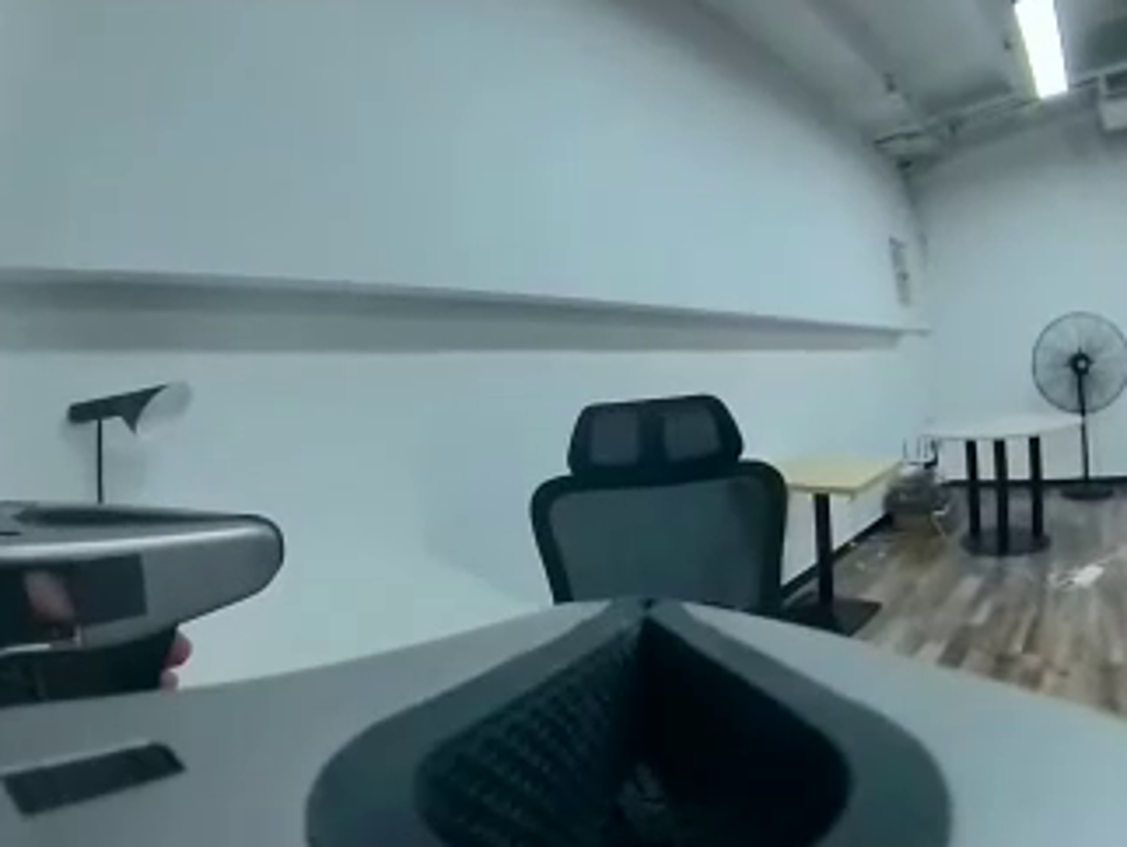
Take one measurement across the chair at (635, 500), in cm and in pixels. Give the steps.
True size ~ 51.0 cm
Edges: (534, 496), (785, 508)
Size in the image = sqrt((785 - 534)**2 + (508 - 496)**2) = 251 px
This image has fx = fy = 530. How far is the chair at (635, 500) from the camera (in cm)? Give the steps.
Distance from the camera = focal length * true size / size in the image = 530 * 51.0 / 251 = 107.7 cm
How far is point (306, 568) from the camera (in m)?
1.072
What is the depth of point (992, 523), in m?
2.997
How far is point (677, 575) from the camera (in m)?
0.998
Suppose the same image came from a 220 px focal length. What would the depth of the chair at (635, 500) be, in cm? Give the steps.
Distance from the camera = focal length * true size / size in the image = 220 * 51.0 / 251 = 44.7 cm
